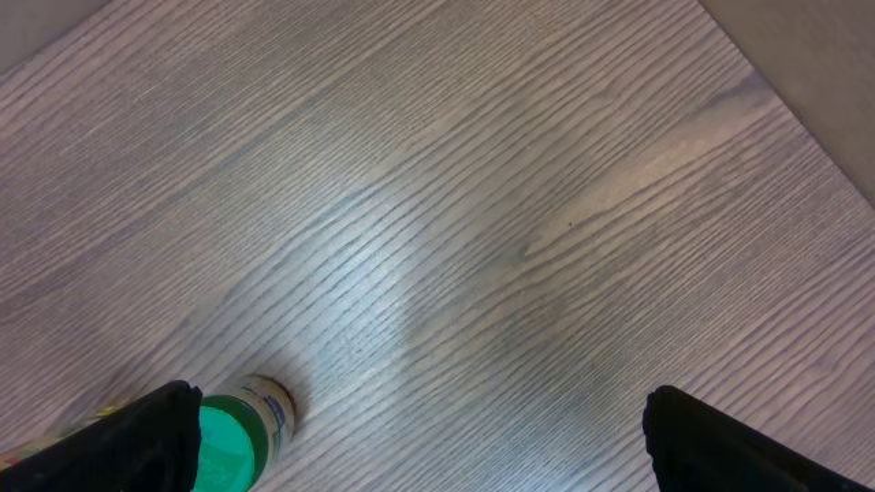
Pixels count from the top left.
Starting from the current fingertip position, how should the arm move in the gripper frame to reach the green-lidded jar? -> Roughly 0.116 metres left, 0.139 metres down and 0.133 metres forward.
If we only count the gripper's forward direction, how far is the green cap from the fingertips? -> Roughly 0.113 metres ahead of the tips.
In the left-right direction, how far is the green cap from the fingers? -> From here, 0.124 metres left.
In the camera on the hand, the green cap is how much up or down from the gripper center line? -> Go 0.155 metres down.
